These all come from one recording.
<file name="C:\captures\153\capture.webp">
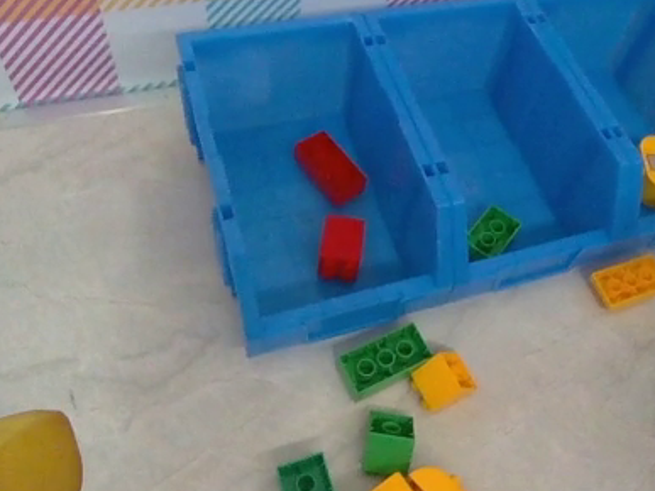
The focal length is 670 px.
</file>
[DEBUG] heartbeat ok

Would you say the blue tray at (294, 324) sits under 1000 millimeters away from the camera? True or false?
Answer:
True.
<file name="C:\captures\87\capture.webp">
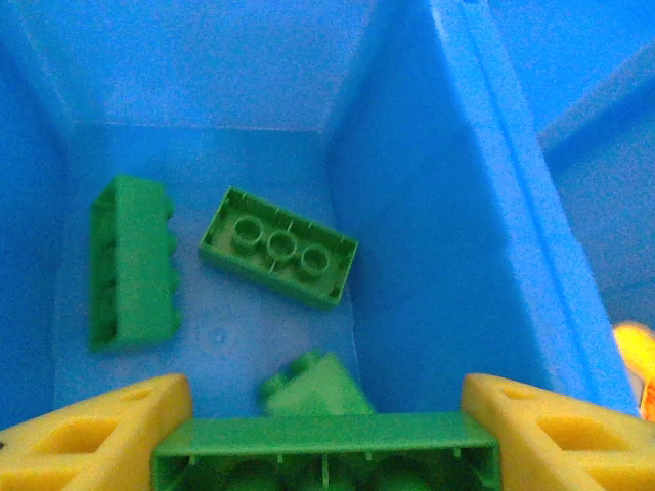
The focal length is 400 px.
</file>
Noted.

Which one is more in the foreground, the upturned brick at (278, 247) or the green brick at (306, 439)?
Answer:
green brick
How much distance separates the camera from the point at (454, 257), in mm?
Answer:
120
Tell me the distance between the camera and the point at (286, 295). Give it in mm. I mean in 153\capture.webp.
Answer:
531
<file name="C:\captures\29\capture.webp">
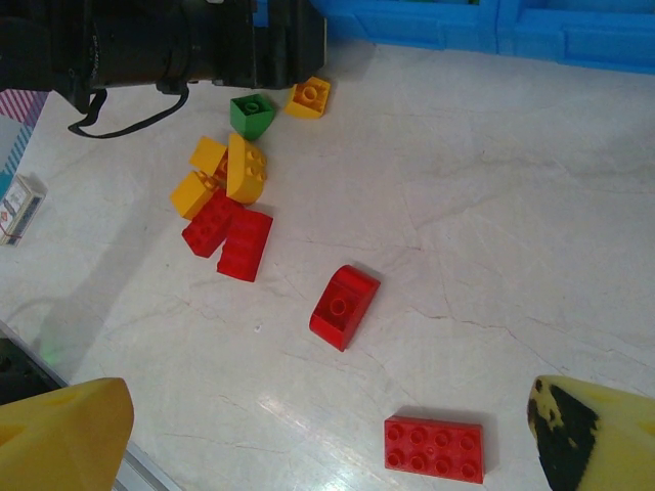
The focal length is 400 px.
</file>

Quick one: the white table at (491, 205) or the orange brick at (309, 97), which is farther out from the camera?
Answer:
orange brick
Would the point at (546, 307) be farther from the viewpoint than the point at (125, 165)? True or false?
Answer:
False.
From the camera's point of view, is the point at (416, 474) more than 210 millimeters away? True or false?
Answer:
True.
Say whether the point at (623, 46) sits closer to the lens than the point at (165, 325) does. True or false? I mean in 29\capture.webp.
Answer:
True.
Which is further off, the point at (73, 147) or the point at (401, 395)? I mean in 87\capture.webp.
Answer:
point at (73, 147)
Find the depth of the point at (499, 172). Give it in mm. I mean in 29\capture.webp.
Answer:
299
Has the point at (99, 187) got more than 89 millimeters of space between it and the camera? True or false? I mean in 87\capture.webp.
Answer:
True.
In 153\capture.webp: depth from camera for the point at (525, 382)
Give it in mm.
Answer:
506
